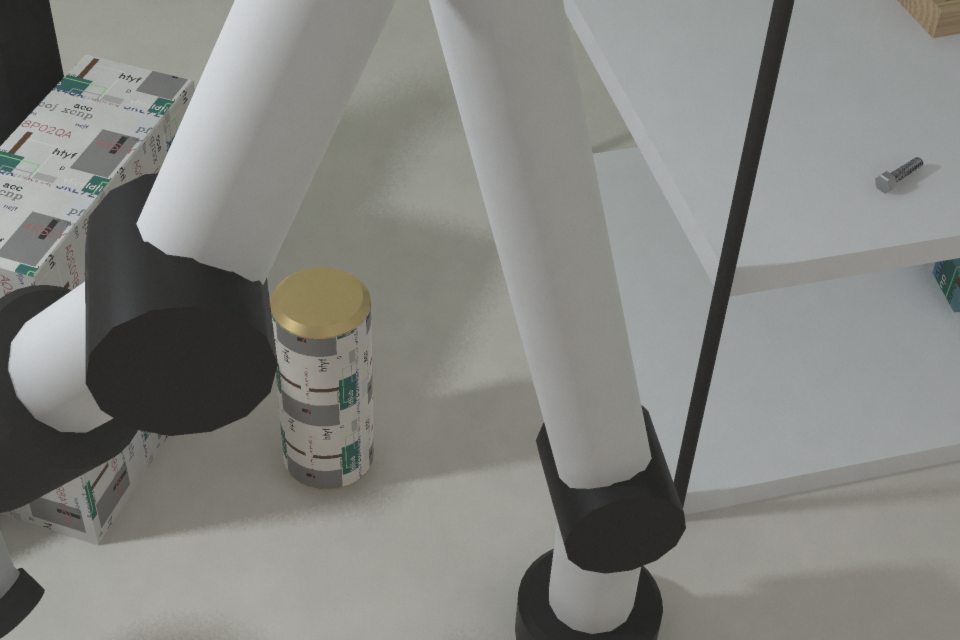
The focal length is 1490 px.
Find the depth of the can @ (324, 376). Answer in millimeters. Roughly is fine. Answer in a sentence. The can @ (324, 376) sits 790 millimeters from the camera.
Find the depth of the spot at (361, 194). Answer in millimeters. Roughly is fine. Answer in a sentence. The spot at (361, 194) sits 1050 millimeters from the camera.
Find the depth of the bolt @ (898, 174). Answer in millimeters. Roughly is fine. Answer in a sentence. The bolt @ (898, 174) sits 771 millimeters from the camera.
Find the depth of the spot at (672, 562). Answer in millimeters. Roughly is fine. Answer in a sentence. The spot at (672, 562) sits 837 millimeters from the camera.
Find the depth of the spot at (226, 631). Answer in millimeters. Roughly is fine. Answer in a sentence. The spot at (226, 631) sits 794 millimeters from the camera.
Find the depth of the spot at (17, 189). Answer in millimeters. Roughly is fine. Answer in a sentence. The spot at (17, 189) sits 725 millimeters from the camera.
